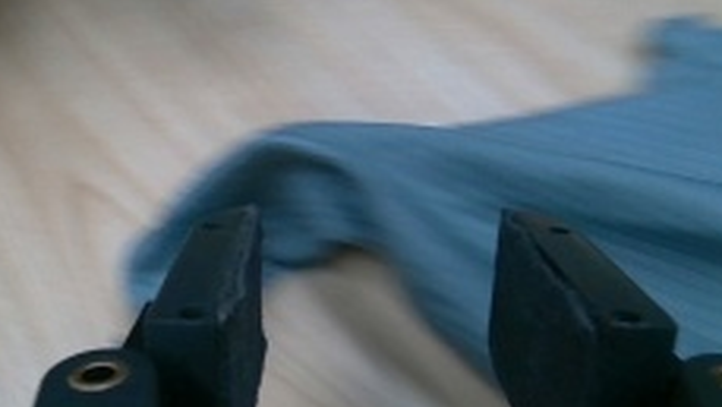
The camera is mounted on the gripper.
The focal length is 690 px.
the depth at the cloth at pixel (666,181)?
141 millimeters
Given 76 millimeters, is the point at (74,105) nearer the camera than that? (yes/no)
no
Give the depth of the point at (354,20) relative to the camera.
199 millimeters
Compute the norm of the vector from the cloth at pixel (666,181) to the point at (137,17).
154 millimeters
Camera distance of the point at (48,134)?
183 millimeters
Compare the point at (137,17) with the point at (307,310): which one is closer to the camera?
the point at (307,310)
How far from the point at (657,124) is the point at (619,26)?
37 millimeters
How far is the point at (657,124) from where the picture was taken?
166 millimeters
